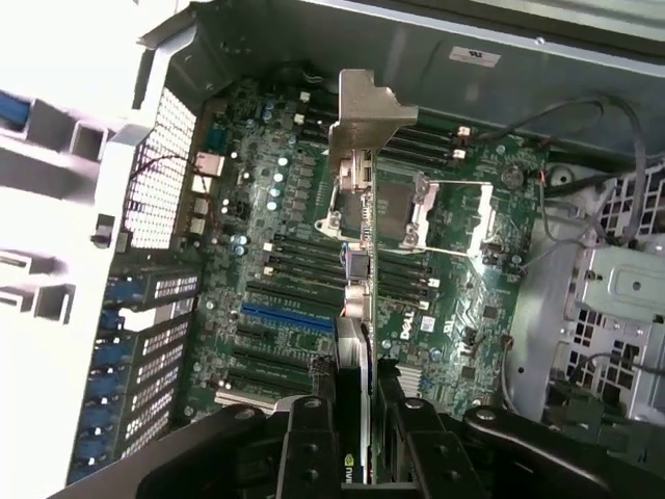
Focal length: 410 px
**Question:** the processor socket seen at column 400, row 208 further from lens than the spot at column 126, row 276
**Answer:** Yes.

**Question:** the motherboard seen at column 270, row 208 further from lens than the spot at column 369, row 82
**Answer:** Yes.

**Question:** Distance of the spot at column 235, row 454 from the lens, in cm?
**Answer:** 9.3 cm.

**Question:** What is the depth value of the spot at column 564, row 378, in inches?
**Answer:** 14.8 in.

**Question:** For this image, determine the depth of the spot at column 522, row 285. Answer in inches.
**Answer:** 14.8 in.

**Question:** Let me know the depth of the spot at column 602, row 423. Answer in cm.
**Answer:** 29.8 cm.

